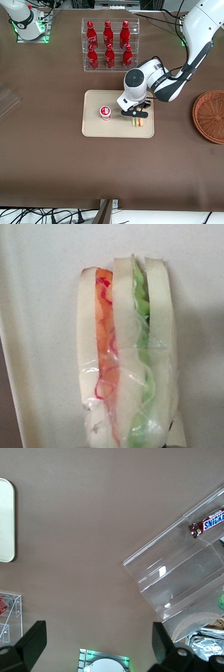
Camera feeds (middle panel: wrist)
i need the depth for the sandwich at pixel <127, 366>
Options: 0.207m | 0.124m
0.124m
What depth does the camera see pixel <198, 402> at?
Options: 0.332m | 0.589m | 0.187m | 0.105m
0.187m
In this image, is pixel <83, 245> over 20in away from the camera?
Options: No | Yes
No
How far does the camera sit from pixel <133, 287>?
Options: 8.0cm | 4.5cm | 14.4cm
14.4cm
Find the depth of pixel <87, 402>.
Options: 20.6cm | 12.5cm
12.5cm
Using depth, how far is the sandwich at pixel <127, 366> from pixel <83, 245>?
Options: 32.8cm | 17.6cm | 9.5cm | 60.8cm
9.5cm
